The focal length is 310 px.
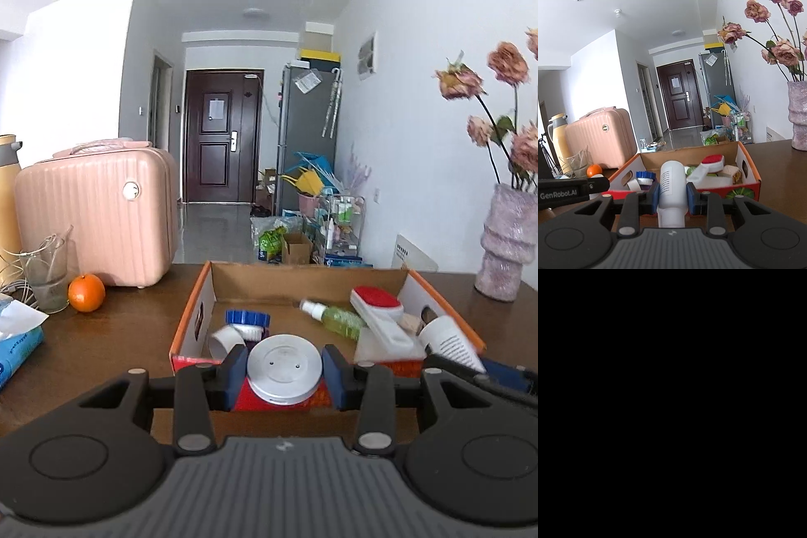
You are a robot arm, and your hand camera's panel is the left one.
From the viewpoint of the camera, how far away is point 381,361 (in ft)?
0.87

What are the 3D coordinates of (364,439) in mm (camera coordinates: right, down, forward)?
(21, 38, 58)

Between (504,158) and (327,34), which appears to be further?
(327,34)

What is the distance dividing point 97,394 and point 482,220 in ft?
3.72

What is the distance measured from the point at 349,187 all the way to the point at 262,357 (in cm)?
246.5

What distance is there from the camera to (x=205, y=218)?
4031 mm

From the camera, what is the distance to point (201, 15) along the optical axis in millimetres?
2894

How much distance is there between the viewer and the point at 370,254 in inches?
76.89

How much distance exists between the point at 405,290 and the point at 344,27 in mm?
3166

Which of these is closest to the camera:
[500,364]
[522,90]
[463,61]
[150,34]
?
[500,364]

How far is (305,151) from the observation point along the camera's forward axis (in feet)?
9.50

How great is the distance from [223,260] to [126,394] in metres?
2.73

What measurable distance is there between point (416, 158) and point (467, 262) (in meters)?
0.65

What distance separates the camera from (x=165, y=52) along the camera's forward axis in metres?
3.03

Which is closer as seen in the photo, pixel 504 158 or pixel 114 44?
pixel 504 158

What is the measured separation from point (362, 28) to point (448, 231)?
6.498ft

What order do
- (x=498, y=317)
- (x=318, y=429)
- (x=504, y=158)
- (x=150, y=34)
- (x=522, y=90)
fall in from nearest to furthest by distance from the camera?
(x=318, y=429), (x=498, y=317), (x=522, y=90), (x=504, y=158), (x=150, y=34)

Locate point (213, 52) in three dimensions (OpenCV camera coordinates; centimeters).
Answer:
(-88.5, -325.6, 380.3)

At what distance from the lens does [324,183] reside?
98.55 inches

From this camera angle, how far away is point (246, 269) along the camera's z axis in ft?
1.56

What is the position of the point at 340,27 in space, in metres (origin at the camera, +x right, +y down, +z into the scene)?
(0.716, -2.585, 2.487)

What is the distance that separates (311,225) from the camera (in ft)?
8.36

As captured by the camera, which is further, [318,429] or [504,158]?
[504,158]
